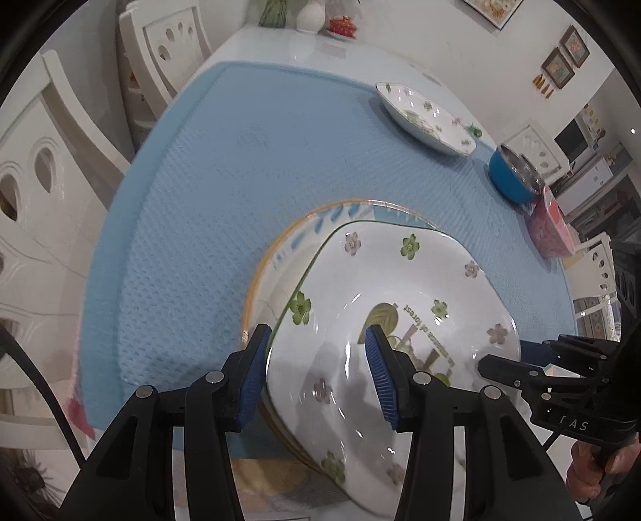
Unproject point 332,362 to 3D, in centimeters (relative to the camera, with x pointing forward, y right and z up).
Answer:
(12.0, 0.8, -4.9)

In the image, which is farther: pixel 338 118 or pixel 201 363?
pixel 338 118

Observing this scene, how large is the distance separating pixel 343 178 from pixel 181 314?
0.593 feet

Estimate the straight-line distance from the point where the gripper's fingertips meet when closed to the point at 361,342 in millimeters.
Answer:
26

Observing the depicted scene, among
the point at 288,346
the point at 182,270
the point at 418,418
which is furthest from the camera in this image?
the point at 182,270

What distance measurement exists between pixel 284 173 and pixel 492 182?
0.383 m

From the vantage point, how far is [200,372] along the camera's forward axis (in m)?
0.124

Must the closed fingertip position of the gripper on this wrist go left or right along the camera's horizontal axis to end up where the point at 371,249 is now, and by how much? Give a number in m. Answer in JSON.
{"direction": "right", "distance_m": 0.032}

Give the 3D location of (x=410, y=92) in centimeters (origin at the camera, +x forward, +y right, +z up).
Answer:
(34.7, 17.2, 32.4)

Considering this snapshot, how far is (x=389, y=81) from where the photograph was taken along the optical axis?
44.3 centimetres

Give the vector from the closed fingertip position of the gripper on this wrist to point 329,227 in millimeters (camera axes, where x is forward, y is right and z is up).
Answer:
(27, 8, 61)

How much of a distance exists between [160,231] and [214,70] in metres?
0.301

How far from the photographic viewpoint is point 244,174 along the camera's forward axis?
0.192 meters

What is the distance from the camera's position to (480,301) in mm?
153

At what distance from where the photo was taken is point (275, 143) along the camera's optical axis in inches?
8.61

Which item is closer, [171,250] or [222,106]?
[171,250]

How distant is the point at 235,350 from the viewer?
5.38 inches

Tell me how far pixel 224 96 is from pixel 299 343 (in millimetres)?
297

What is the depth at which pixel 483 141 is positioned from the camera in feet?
1.547

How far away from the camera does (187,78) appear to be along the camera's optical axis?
1.176 feet

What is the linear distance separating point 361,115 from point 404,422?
34.7 centimetres

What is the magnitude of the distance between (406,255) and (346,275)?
0.048 meters

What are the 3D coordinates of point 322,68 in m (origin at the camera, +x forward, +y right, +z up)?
(0.369, 0.010, 0.393)

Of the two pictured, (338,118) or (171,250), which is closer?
(171,250)

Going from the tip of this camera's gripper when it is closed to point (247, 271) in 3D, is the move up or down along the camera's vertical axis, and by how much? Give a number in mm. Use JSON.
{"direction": "up", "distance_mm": 32}

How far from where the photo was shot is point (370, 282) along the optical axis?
0.144 meters

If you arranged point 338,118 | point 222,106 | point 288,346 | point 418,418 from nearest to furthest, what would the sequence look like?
point 418,418, point 288,346, point 222,106, point 338,118
